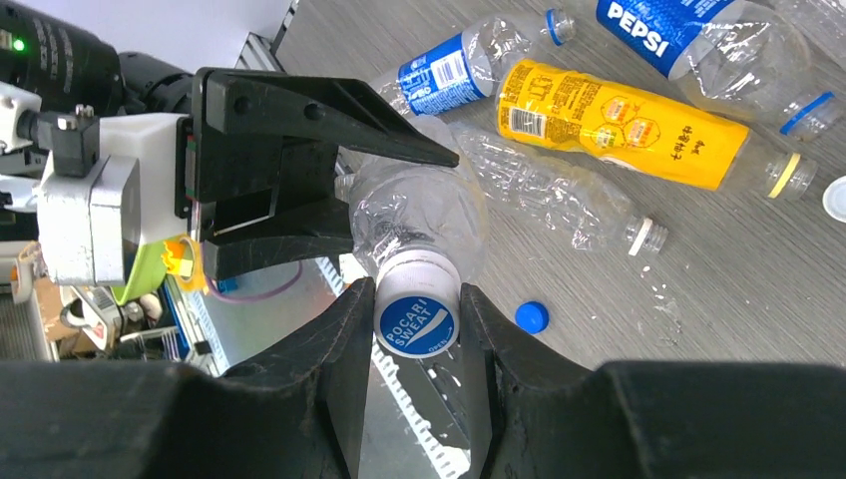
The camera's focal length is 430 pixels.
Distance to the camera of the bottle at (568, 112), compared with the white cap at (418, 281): farther.
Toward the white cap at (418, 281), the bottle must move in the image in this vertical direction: down.
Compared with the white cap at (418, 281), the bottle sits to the right in the photo.
